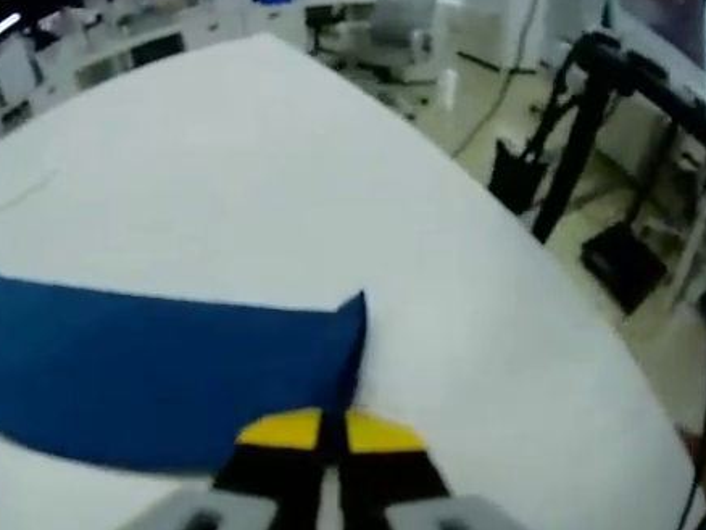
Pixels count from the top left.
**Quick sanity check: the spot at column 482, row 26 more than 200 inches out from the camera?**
No.

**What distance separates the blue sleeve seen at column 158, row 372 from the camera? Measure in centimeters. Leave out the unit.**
14.3

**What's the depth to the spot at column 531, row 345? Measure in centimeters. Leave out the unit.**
16.2

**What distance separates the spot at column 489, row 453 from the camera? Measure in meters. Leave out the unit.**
0.129

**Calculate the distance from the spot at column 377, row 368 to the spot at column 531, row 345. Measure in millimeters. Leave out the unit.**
85

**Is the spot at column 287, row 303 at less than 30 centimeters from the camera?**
Yes.

